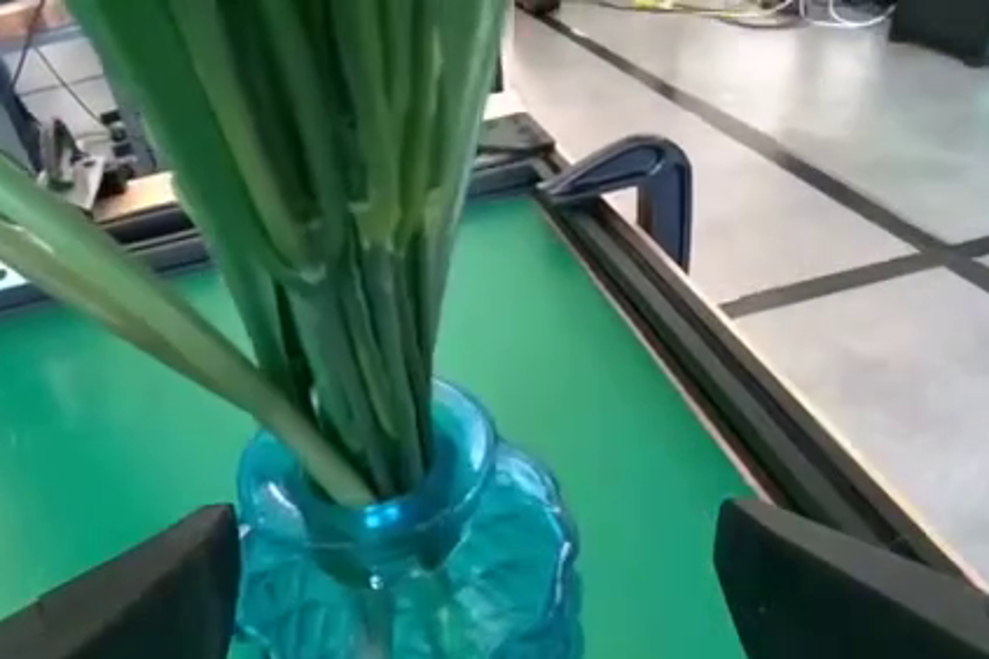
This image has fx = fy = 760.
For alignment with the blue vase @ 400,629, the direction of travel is left.
